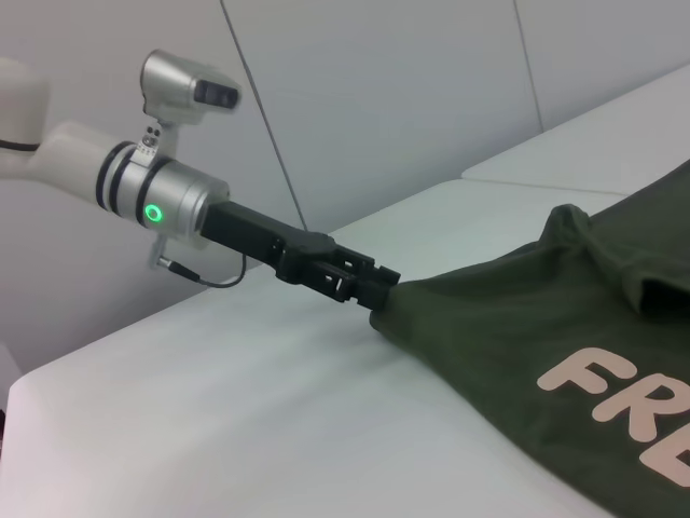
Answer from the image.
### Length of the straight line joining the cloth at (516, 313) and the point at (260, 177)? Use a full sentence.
Going straight from the cloth at (516, 313) to the point at (260, 177) covers 481 millimeters.

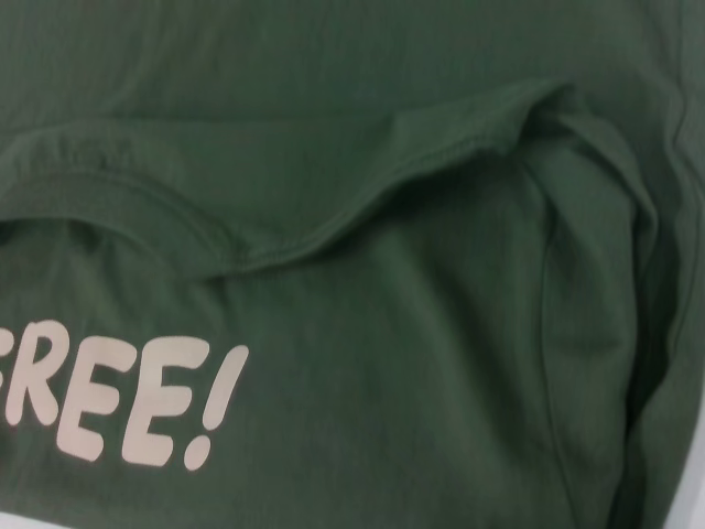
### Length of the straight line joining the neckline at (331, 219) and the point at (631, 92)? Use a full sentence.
Going straight from the neckline at (331, 219) to the point at (631, 92) covers 122 millimeters.

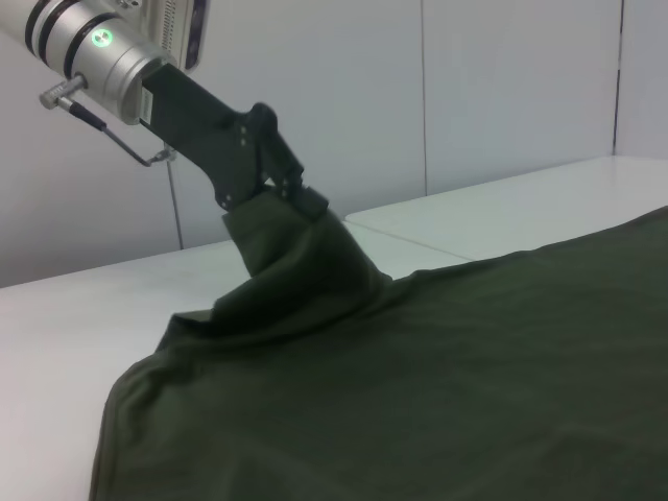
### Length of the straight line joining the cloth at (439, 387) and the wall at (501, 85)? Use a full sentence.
Going straight from the cloth at (439, 387) to the wall at (501, 85) covers 736 millimeters.

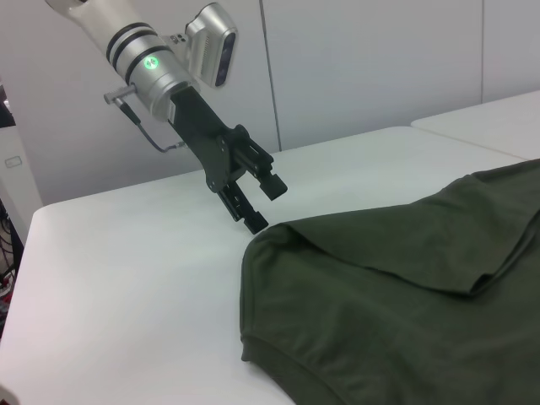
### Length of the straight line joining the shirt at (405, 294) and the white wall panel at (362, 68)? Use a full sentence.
Going straight from the shirt at (405, 294) to the white wall panel at (362, 68) covers 581 millimeters.

